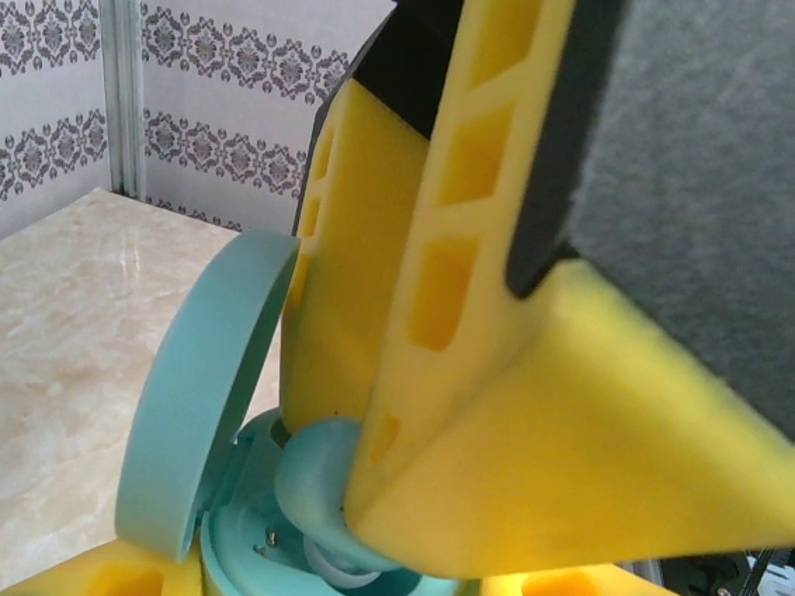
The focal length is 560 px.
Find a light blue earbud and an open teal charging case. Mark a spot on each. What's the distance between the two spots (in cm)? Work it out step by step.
Light blue earbud: pixel (318, 485), depth ~ 6.2 cm
Open teal charging case: pixel (381, 591), depth ~ 6.7 cm
Gap across the image ~ 1.6 cm
Depth gap = 6.7 - 6.2 = 0.5 cm
Distance = sqrt(gap across the image**2 + depth gap**2) = sqrt(1.6**2 + 0.5**2) = 1.7 cm
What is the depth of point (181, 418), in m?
0.06
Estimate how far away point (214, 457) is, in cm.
6.1
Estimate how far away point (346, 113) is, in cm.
9.2
